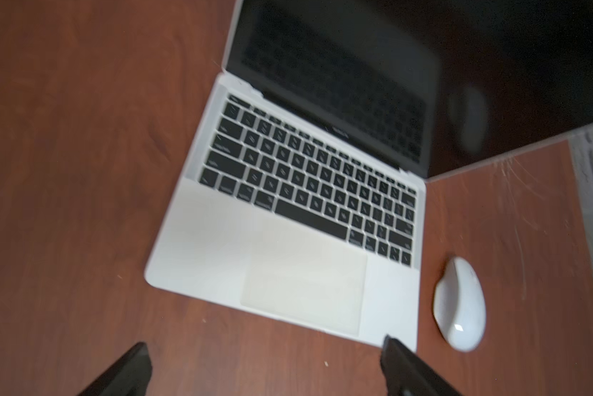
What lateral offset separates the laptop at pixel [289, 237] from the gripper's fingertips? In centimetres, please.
right 2.2 centimetres

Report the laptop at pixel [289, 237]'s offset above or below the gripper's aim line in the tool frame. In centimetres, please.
down 5.0 centimetres

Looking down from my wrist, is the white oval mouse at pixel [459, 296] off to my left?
no

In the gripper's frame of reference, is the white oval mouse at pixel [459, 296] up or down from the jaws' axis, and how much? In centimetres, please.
down 14.3 centimetres

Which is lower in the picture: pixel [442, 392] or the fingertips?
pixel [442, 392]

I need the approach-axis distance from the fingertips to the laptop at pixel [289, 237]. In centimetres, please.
about 15.4 centimetres

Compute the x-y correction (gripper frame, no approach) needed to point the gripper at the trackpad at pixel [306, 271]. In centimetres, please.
right 4.0 centimetres; down 8.1 centimetres

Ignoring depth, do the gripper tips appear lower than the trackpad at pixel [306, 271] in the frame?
yes

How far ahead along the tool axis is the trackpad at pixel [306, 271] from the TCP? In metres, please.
about 0.139 metres

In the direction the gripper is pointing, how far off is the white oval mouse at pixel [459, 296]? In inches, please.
about 6.6 inches

